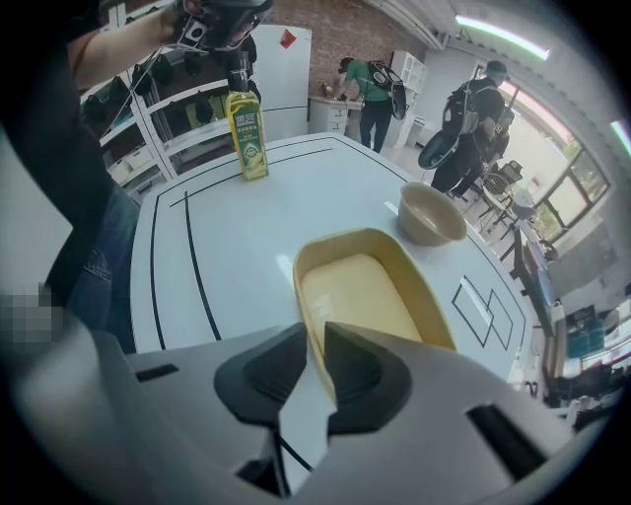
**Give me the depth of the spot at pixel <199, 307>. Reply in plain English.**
It's roughly 137 millimeters from the lens.

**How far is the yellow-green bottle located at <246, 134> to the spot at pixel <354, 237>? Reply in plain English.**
It's about 221 millimeters.

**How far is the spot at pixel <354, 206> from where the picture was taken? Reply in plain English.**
Depth: 233 millimeters.

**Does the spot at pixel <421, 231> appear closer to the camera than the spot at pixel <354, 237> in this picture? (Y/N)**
N

